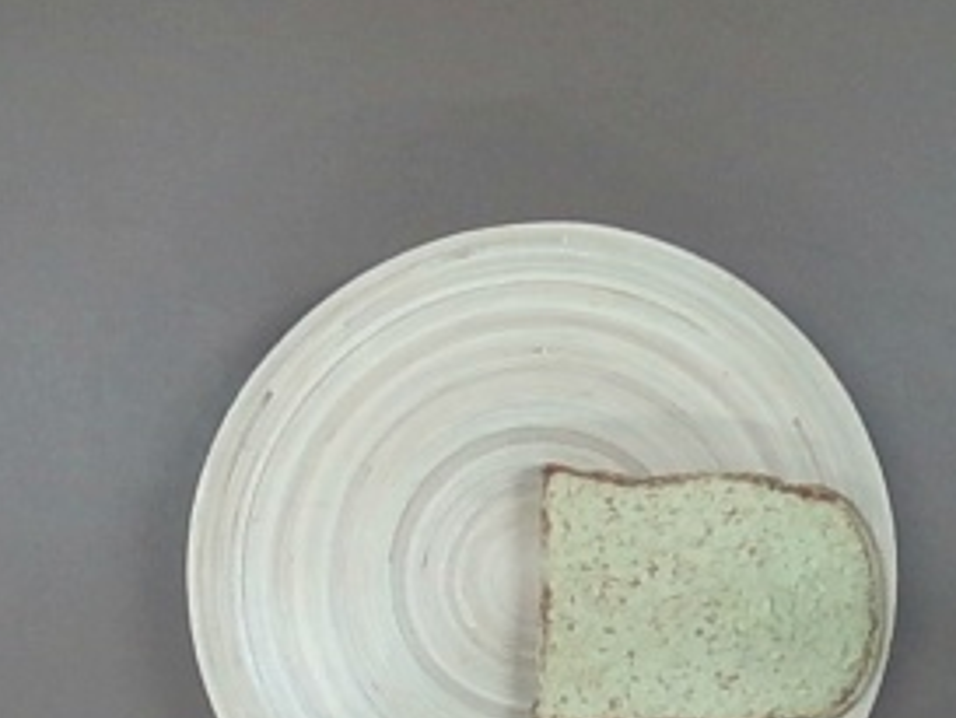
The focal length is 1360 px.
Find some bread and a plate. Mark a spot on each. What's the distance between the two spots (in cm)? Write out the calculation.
Bread: at (712, 600), depth ≈ 57.7 cm
Plate: at (362, 541), depth ≈ 60.2 cm
Offset across the image ≈ 15.2 cm
Depth offset = 60.2 − 57.7 = 2.5 cm
Straight-line distance = √(offset across the image² + depth offset²) = √(15.2² + 2.5²) = 15.4 cm
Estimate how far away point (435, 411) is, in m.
0.596
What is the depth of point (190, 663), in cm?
62.3
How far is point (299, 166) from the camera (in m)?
0.611
